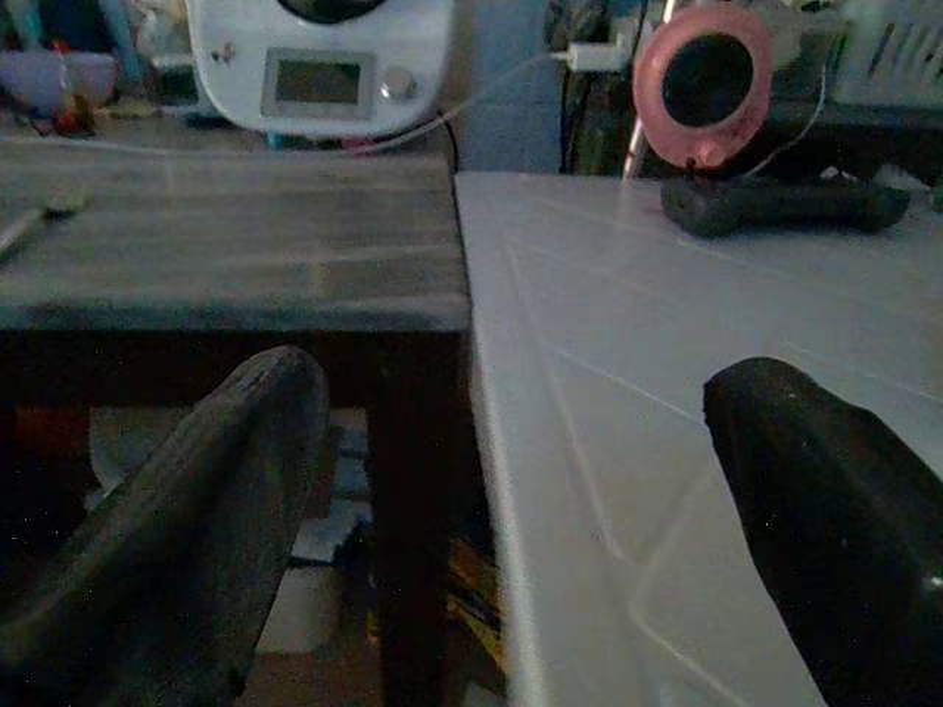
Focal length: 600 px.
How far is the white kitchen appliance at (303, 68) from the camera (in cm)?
61.5
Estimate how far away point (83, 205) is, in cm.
43.4
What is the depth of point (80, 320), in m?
0.306
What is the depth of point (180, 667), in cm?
6.1
